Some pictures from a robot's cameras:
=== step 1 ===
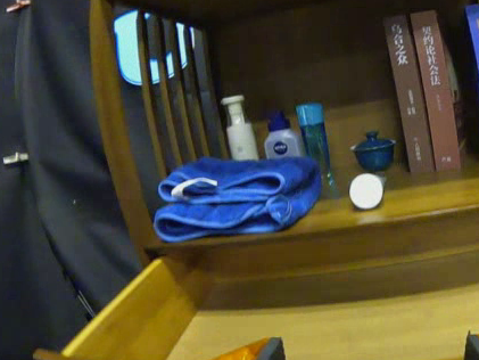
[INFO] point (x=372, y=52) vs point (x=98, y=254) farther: point (x=98, y=254)
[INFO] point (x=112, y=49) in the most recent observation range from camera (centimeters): 42.7
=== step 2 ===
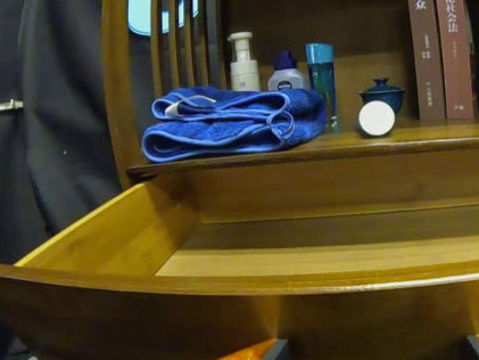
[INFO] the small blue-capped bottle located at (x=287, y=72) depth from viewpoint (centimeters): 55.7
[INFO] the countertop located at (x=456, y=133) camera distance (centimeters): 31.0
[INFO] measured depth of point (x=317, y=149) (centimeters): 33.1
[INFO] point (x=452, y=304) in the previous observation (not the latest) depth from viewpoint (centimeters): 32.5
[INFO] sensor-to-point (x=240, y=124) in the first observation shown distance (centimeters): 60.5
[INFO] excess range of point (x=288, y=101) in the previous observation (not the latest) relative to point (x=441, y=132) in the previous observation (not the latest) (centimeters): 23.1
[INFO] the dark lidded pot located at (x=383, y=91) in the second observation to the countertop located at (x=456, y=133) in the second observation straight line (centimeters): 21.0
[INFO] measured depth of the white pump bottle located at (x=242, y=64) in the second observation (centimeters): 55.7
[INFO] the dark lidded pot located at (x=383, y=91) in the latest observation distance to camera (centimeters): 49.7
